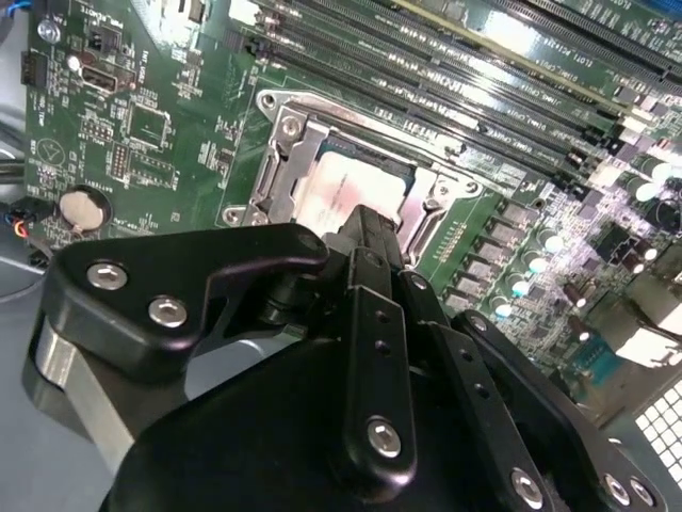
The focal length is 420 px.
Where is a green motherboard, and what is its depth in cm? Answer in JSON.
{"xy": [540, 106], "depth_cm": 16.6}
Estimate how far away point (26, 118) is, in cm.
18.3
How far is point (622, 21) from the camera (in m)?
0.15
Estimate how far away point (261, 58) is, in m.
0.16
